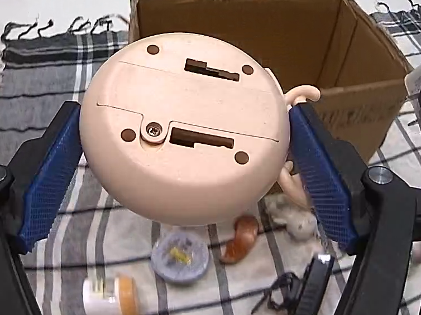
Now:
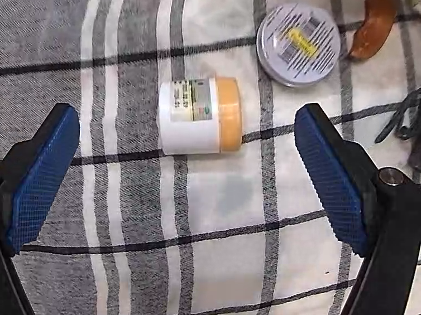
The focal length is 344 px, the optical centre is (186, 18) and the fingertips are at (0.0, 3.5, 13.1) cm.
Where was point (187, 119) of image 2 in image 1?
[99, 298]
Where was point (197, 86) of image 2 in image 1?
[107, 281]
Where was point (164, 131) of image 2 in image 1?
[86, 306]
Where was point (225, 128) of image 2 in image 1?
[124, 304]
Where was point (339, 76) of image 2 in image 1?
[216, 275]
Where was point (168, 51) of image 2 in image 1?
[94, 264]
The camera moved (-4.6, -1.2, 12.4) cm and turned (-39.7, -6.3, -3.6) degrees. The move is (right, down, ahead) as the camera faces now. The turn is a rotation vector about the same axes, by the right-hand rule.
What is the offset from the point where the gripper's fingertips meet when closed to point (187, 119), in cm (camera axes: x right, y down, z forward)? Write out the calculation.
Same point in image 1: (99, 298)
Lens distortion: too large to triangulate
Depth ≈ 15.7 cm
Right of the camera = (x - centre x) · depth / focal length = (187 - 186) · 15.7 / 344 = 0.0 cm
Down from the camera = (y - centre y) · depth / focal length = (119 - 18) · 15.7 / 344 = 4.6 cm
Offset = (right, down, depth) - fingertips = (0.0, 4.6, 15.7) - (0.0, 3.5, 13.1) = (0.0, 1.1, 2.6) cm
Is that point where the fingertips would close? no
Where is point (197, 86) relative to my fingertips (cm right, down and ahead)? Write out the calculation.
Same point in image 1: (107, 281)
Lens distortion: too large to triangulate
Depth ≈ 16.8 cm
Right of the camera = (x - centre x) · depth / focal length = (197 - 186) · 16.8 / 344 = 0.5 cm
Down from the camera = (y - centre y) · depth / focal length = (86 - 18) · 16.8 / 344 = 3.3 cm
Offset = (right, down, depth) - fingertips = (0.5, 3.3, 16.8) - (0.0, 3.5, 13.1) = (0.5, -0.2, 3.7) cm
Is that point where the fingertips would close? no
